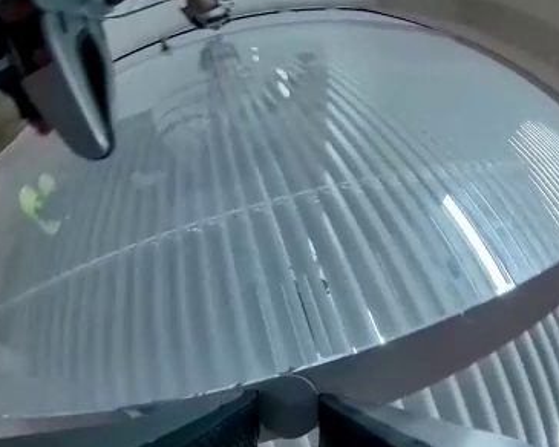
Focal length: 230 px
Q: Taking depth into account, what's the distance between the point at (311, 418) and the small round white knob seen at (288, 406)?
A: ~0.5 inches
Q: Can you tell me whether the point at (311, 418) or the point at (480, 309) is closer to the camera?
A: the point at (311, 418)
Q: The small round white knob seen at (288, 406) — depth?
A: ~3.5 inches
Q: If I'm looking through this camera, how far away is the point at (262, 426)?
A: ~3.4 inches
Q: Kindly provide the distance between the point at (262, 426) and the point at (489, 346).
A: ~5.6 inches
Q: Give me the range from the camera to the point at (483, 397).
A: ~3.4 inches
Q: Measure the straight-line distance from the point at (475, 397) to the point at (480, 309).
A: ~2.2 inches
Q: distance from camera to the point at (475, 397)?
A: ~3.4 inches
